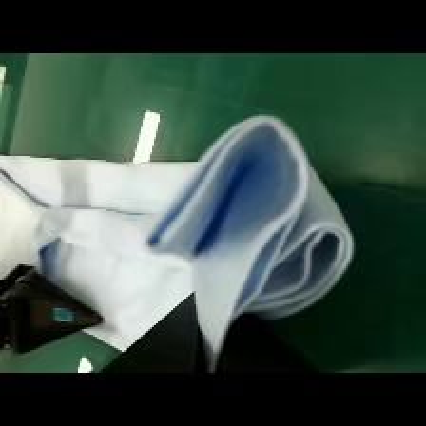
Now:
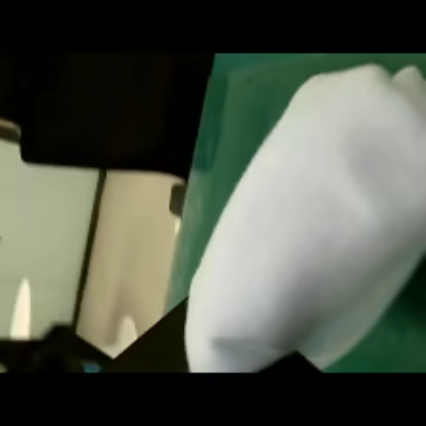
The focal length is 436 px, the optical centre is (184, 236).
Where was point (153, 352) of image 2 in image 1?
on the gripper
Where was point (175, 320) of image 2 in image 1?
on the gripper
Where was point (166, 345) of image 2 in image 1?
on the gripper
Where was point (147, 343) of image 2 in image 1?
on the gripper
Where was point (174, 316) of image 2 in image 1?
on the gripper
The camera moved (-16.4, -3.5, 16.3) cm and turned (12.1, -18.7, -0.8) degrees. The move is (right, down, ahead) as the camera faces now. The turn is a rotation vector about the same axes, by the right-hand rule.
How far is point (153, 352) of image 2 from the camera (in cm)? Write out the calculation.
Match in image 1: it moves with the camera, so can't triangulate
Depth ~ 11.3 cm
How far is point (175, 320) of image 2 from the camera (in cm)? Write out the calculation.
Match in image 1: it moves with the camera, so can't triangulate
Depth ~ 13.5 cm
